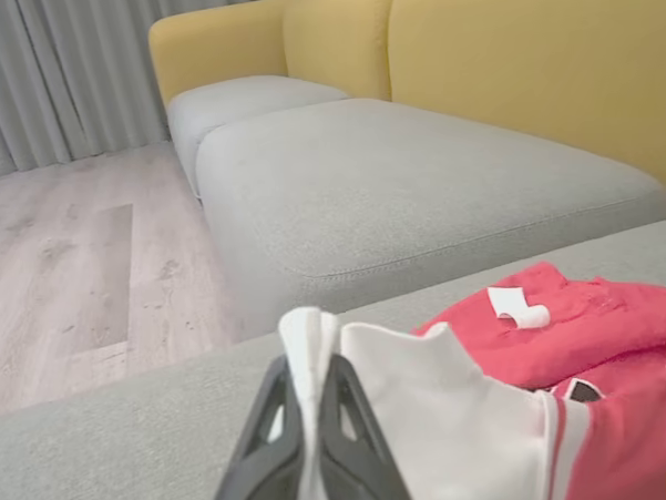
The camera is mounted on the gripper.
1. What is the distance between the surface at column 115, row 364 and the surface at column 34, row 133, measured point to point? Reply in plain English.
Going straight from the surface at column 115, row 364 to the surface at column 34, row 133 covers 263.1 centimeters.
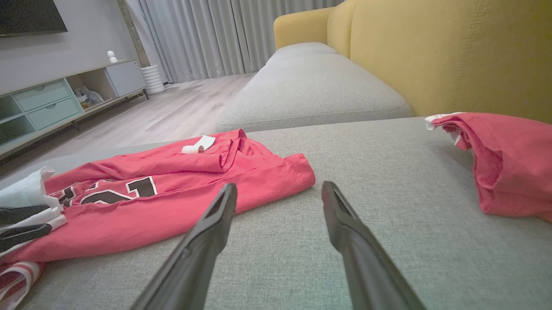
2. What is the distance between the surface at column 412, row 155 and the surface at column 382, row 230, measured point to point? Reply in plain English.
Going straight from the surface at column 412, row 155 to the surface at column 382, row 230 covers 13.0 centimeters.
